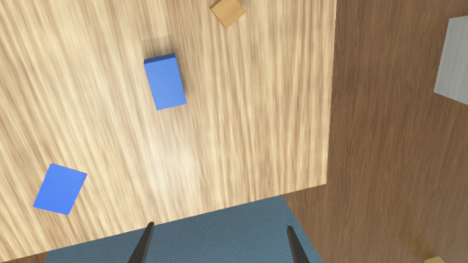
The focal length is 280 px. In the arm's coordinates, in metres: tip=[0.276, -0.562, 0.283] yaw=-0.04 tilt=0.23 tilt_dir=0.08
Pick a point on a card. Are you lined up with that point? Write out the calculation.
Card: pixel (59, 189)
Going straight down, the gripper lands at: (179, 76)
Gap right in the picture ≈ -0.190 m
Gap up in the picture ≈ -0.179 m
Picture right, in the arm's axes = (cos(yaw), sin(yaw)) = (cos(-0.04), sin(-0.04)) = (0.999, -0.040)
Picture up, in the arm's axes = (-sin(yaw), cos(yaw)) = (0.040, 0.999)
Move = gap right × picture right + gap up × picture up = -0.190 × (0.999, -0.040) + (-0.179) × (0.040, 0.999) = (-0.197, -0.171) m
Goal = tip + move = (0.276, -0.562) + (-0.197, -0.171) = (0.079, -0.733) m
Length of the move = √((-0.197)² + (-0.171)²) = 0.261 m
Lined up (within 0.02 m)? 0.261 ≥ 0.02, so no
